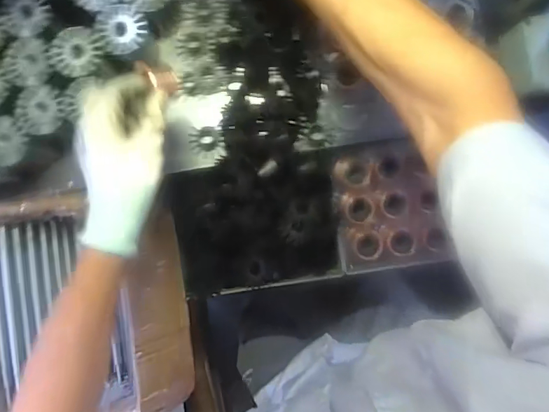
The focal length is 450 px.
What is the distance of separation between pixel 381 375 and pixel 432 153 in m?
0.177

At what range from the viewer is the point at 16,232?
0.584m

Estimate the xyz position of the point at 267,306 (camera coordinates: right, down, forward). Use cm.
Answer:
(-1.9, 26.6, 121.2)

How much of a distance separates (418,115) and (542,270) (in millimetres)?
140

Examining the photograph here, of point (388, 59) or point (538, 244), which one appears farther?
point (388, 59)

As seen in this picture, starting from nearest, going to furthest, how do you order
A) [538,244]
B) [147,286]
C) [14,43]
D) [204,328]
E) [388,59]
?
1. [538,244]
2. [388,59]
3. [14,43]
4. [147,286]
5. [204,328]

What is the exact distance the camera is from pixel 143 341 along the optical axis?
0.559 meters

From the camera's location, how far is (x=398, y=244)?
0.592 m

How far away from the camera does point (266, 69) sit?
1.755 feet

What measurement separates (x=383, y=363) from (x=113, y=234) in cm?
25.2

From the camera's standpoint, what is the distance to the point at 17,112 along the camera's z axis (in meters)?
0.476

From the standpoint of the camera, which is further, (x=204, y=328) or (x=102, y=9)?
(x=204, y=328)

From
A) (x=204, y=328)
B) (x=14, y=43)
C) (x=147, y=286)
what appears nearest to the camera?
(x=14, y=43)

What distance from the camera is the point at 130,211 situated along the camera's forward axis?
387 mm

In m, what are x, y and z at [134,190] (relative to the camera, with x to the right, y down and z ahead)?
(-0.122, -0.013, 0.387)

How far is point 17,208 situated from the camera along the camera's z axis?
54.6 centimetres

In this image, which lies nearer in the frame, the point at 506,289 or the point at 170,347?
the point at 506,289

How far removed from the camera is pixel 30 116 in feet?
1.569

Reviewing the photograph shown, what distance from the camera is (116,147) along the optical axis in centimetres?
37.9

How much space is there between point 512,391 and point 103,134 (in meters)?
0.333

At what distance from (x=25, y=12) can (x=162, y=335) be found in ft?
1.334

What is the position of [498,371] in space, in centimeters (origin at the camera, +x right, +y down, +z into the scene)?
(11.6, 8.6, 24.6)

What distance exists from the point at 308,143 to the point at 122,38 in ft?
0.808
